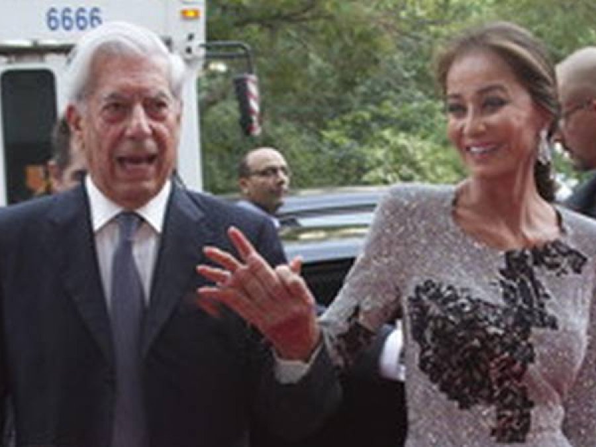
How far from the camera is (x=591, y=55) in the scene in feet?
15.0

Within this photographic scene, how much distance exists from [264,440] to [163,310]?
1.63 meters

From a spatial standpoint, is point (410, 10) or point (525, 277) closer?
point (525, 277)

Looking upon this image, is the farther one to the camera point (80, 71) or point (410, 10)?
point (410, 10)

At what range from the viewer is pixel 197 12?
1030 centimetres

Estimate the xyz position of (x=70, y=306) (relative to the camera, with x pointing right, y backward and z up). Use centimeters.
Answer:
(-49, -310, -18)

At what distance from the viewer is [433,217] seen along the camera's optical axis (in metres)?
3.34

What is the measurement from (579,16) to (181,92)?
19526 mm

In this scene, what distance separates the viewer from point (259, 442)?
462cm

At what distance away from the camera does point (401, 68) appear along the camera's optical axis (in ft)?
87.5

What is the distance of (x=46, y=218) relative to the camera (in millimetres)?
3210

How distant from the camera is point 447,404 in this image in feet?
10.5

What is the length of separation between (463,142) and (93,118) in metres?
0.86

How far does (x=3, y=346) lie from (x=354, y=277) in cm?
81

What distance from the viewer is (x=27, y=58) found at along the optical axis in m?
9.98

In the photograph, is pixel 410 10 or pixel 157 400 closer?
pixel 157 400

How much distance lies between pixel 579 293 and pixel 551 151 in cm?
43

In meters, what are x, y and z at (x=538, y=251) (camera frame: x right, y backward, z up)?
(0.57, -3.39, -0.07)

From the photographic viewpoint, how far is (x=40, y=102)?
393 inches

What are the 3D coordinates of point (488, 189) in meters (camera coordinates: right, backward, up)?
(0.46, -3.39, 0.08)

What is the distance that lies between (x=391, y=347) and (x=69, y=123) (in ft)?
3.38
